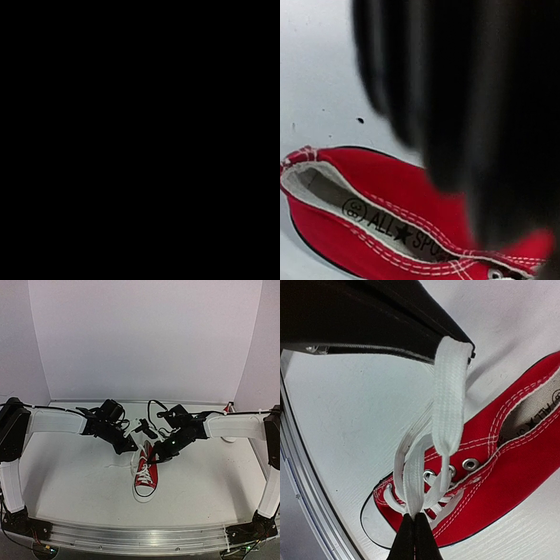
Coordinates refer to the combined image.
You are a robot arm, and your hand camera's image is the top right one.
Camera distance of the surface at <322, 191>? Reply in plain English.
The surface at <322, 191> lies at roughly 11.8 cm from the camera.
Which sits further from the lens, the surface at <294, 272> or the surface at <337, 28>? Reply in plain English.
Depth comparison of the surface at <337, 28> and the surface at <294, 272>: the farther is the surface at <337, 28>.
Need to know if the surface at <414, 231> is further from the camera than the surface at <293, 107>. Reply YES or NO.
NO
